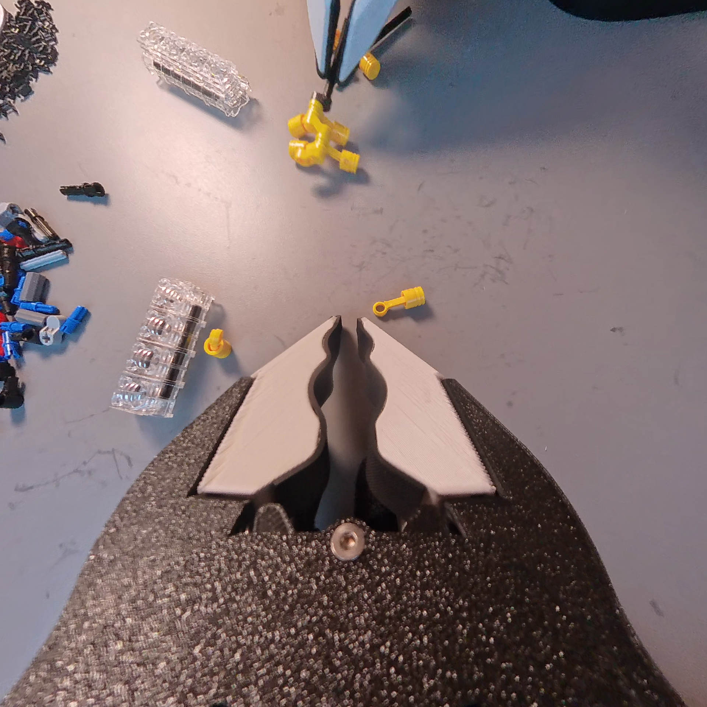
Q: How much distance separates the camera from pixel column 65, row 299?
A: 16.4 centimetres.
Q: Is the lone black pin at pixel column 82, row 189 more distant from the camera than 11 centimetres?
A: Yes.
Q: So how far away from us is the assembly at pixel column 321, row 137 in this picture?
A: 15.8 centimetres.
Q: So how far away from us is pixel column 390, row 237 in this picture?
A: 16.6 centimetres.
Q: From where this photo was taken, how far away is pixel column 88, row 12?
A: 20.7 centimetres.
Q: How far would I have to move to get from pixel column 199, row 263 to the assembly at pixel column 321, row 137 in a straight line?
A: 9.5 centimetres.
